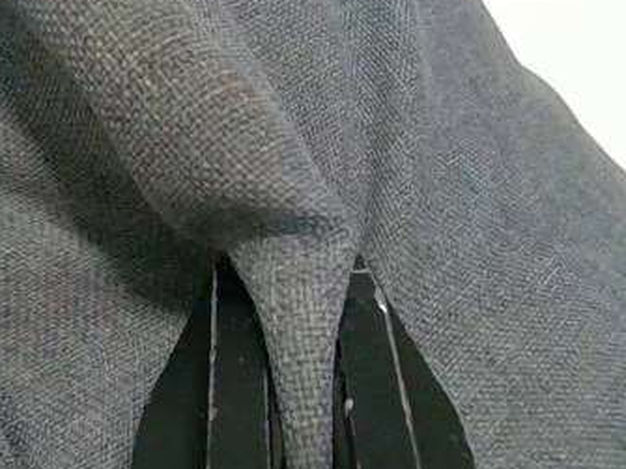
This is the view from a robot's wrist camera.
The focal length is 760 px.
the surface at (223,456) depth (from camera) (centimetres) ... 7.0
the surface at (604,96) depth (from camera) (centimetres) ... 41.4
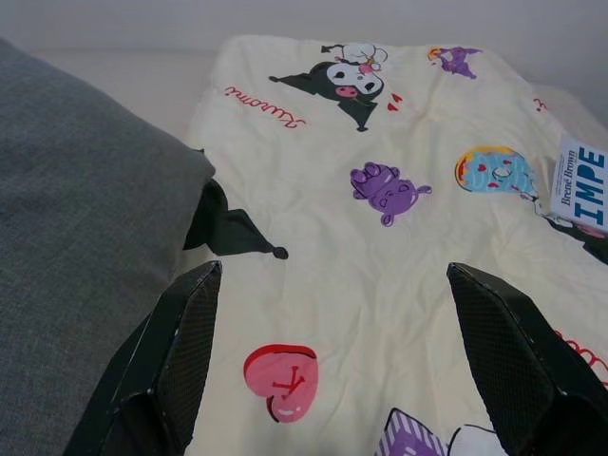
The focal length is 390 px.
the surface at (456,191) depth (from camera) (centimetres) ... 58.2
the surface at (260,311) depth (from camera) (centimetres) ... 41.8
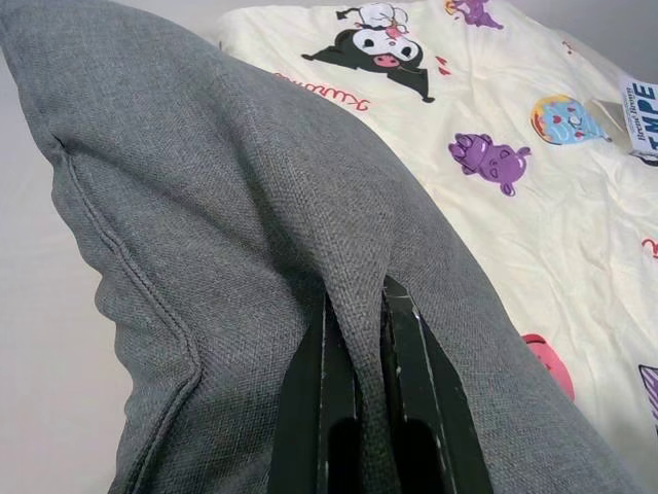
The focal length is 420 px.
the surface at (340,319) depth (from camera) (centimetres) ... 8.3
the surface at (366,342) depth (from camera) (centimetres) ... 8.0
